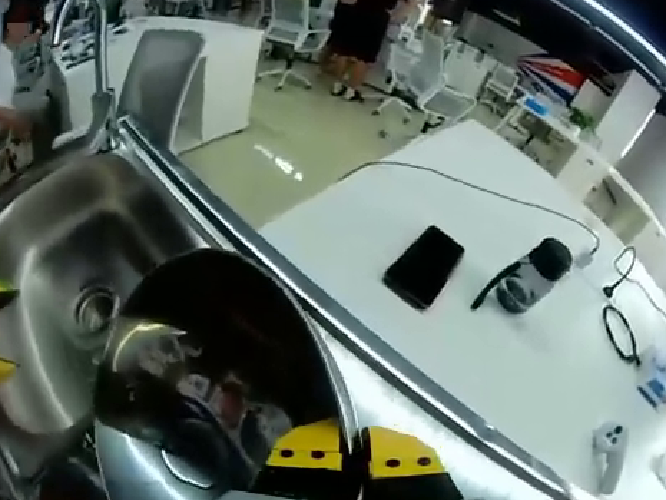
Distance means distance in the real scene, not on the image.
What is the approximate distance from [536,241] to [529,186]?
11.56 inches

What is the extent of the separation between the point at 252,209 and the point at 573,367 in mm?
1472

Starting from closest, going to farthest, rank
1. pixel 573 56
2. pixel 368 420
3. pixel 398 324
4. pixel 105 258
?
pixel 368 420
pixel 398 324
pixel 105 258
pixel 573 56

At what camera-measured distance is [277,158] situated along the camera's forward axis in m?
1.858

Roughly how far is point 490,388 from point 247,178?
1.628m

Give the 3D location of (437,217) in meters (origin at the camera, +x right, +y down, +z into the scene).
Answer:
(0.189, -0.062, 0.528)

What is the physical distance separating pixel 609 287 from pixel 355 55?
2779mm

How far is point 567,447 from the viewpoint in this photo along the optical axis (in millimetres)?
273

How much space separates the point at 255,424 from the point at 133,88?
1.058 meters

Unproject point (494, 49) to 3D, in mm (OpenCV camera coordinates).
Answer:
(2328, -3131, 3374)

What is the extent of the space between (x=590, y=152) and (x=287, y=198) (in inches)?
117.59

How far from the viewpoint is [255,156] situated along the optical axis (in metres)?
1.817

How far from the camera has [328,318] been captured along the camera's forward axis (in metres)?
0.297

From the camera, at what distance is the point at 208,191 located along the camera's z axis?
377 millimetres

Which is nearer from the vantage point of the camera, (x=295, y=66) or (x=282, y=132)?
(x=282, y=132)

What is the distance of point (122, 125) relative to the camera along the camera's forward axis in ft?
1.474

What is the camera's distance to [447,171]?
662 mm

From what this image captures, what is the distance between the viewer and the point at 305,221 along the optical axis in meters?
0.445

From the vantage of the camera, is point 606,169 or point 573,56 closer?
point 606,169

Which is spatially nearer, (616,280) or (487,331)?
(487,331)

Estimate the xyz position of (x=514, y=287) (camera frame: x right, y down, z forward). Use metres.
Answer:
(0.280, 0.054, 0.407)

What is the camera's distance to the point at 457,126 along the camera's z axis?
922mm

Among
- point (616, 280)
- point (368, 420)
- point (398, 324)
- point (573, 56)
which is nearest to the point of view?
point (368, 420)
